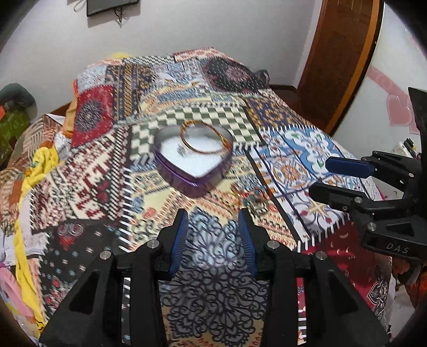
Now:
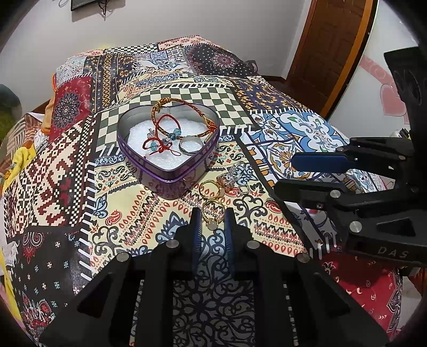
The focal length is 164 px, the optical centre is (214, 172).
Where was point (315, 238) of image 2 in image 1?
[303, 234]
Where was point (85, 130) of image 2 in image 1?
[119, 140]
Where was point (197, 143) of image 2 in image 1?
[215, 157]
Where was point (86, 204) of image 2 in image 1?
[123, 202]
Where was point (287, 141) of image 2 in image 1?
[289, 156]
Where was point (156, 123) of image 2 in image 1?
[183, 140]
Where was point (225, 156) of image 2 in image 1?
[237, 168]
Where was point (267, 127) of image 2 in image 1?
[272, 144]
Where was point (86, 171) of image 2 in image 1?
[122, 175]
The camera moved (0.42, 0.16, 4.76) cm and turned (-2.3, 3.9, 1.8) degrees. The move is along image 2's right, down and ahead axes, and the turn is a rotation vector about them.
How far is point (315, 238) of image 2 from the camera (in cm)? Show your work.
Match in image 1: (303, 234)
Lens distortion: too large to triangulate
Depth by eye ~ 10.7 cm
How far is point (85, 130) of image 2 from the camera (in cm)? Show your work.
Match in image 1: (119, 140)
Lens distortion: too large to triangulate
Depth by eye ~ 16.3 cm
